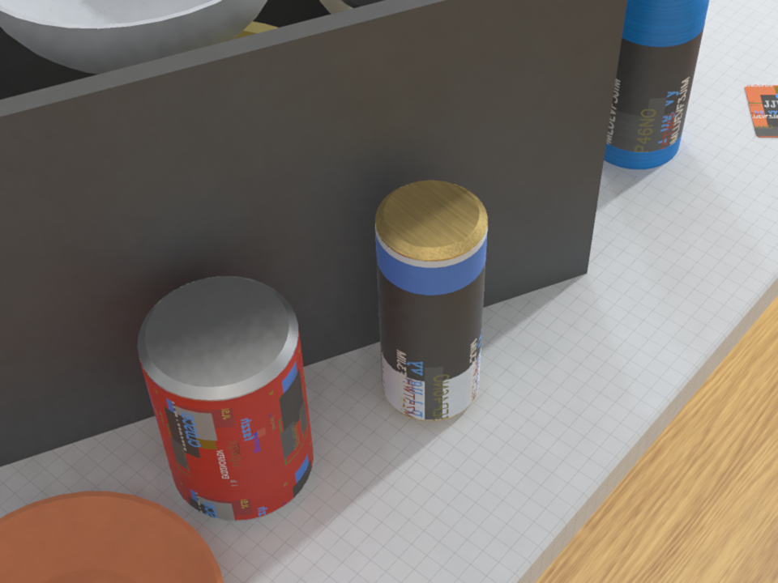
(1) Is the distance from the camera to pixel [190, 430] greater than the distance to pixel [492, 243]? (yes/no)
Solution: no
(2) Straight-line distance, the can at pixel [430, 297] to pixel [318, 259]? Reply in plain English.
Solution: That's roughly 76 mm.
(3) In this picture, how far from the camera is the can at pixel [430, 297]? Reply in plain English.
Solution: Depth: 578 mm.
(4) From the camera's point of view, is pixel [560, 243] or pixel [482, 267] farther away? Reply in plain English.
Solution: Pixel [560, 243] is deeper.
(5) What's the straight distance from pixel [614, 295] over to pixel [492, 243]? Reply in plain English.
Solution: The distance is about 91 mm.
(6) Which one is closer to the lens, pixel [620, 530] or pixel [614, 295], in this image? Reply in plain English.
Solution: That's pixel [614, 295].
